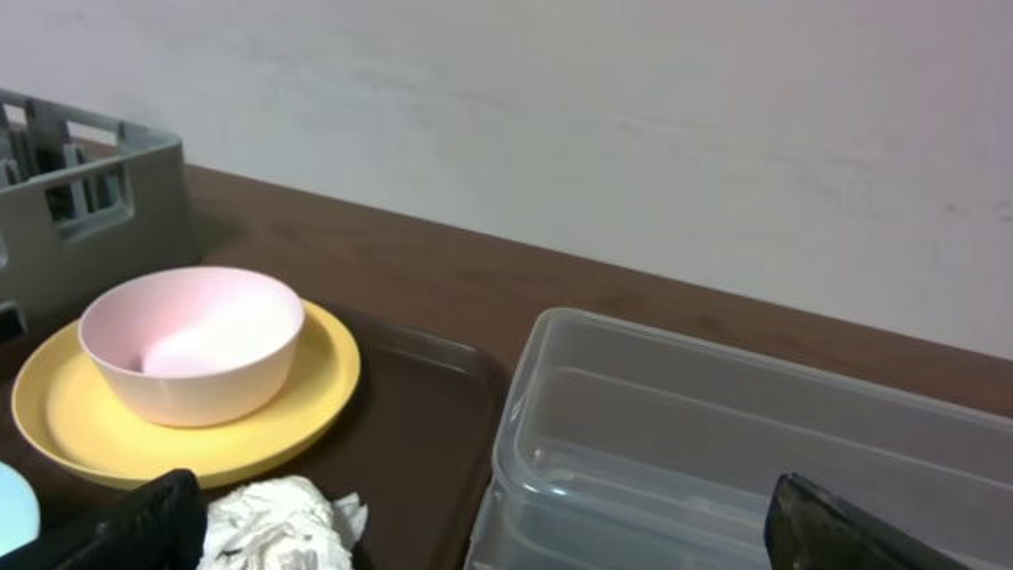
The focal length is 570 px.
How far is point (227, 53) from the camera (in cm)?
60.2
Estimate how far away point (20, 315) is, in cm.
34.7
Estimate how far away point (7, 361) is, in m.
0.335
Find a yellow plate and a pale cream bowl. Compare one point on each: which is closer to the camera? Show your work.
Yellow plate: at (118, 449), depth ≈ 29.4 cm
Pale cream bowl: at (189, 333), depth ≈ 36.4 cm
Comparison: 29.4 < 36.4
Answer: yellow plate
